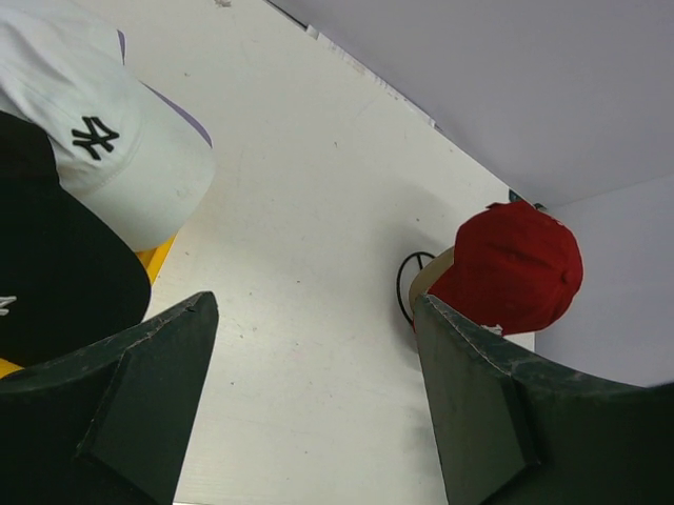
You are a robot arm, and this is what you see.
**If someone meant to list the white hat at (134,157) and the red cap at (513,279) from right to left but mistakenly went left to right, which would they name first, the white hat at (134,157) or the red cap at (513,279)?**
the white hat

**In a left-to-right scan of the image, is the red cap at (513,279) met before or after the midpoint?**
after

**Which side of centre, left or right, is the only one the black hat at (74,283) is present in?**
left

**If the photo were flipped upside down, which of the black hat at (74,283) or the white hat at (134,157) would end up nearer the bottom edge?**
the white hat

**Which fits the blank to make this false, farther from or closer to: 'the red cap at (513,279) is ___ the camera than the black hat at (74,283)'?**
closer to

